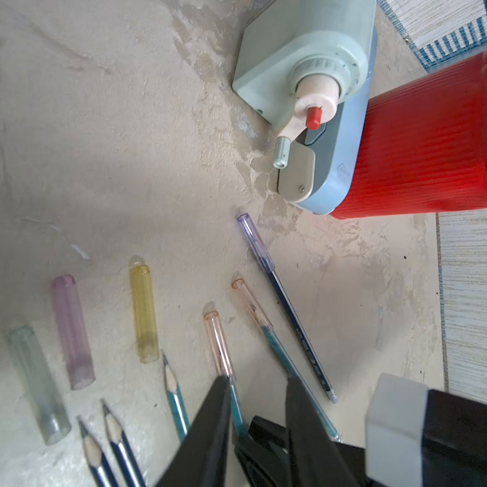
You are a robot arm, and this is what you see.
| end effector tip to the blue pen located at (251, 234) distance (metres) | 0.117 |
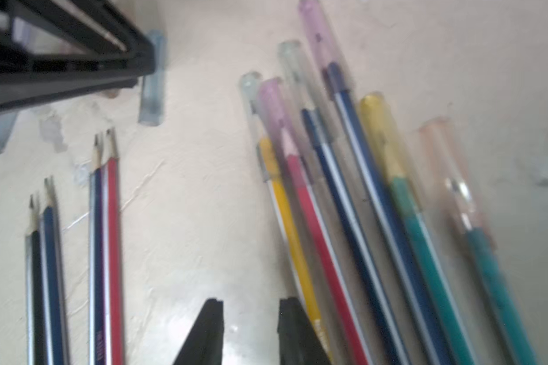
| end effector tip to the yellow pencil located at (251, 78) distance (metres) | 0.096 |
